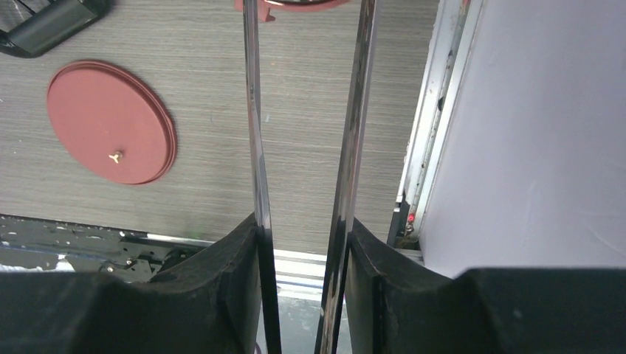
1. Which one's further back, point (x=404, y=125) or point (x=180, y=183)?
My answer is point (x=180, y=183).
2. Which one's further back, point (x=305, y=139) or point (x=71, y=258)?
My answer is point (x=71, y=258).
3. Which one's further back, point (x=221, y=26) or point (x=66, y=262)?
My answer is point (x=66, y=262).
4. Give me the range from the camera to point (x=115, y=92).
Depth: 12 inches.
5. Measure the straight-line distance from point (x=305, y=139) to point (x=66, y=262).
About 17 inches, straight-line.
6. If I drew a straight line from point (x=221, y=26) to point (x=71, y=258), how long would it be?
I'd say 17 inches.
